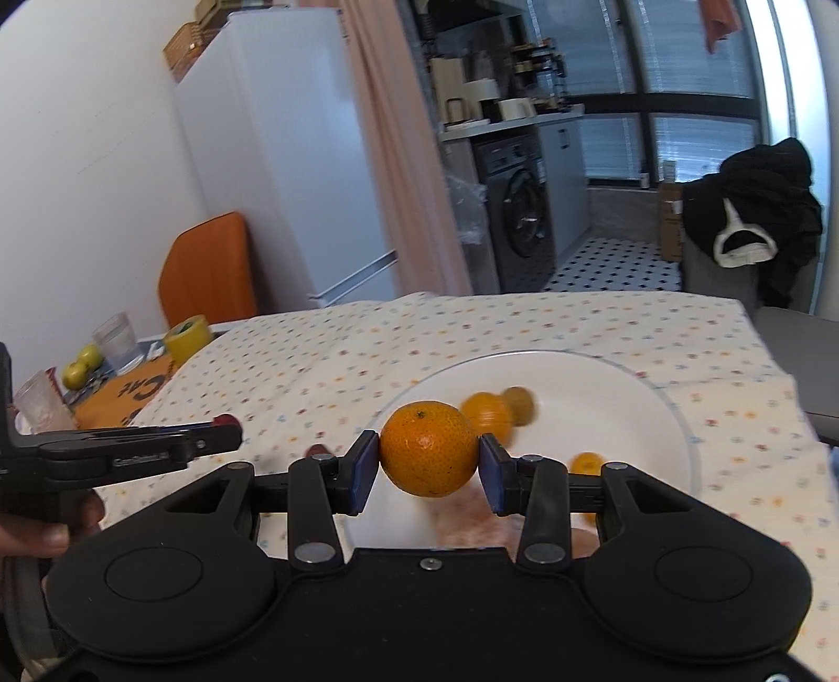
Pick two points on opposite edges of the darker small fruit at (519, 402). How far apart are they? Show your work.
True size ≈ 2.8 cm
Edges: (513, 386), (529, 423)
Size in the image = √((529 − 513)² + (423 − 386)²) = 40 px
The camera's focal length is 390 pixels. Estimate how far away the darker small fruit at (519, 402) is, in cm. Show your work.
Depth = focal length × true size / size in the image = 390 × 2.8 / 40 = 27.3 cm
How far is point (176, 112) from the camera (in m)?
1.002
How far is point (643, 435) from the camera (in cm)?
21.7
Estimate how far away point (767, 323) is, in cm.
71.1
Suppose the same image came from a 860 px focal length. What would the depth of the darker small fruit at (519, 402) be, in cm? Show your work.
Depth = focal length × true size / size in the image = 860 × 2.8 / 40 = 60.2 cm
